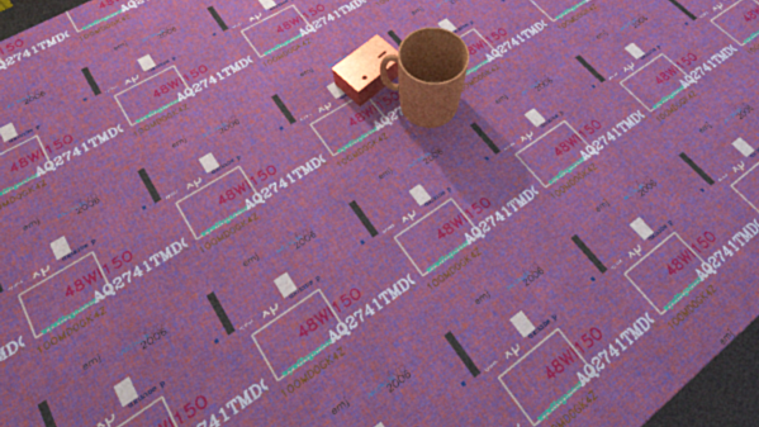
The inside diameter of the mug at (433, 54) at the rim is 9.1 centimeters.
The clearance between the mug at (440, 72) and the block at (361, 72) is 0.9 centimeters.
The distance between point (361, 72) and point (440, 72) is 12.1 centimeters.
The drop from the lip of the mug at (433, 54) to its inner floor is 11.5 centimeters.
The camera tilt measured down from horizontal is 69 degrees.
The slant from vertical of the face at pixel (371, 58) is 89 degrees.
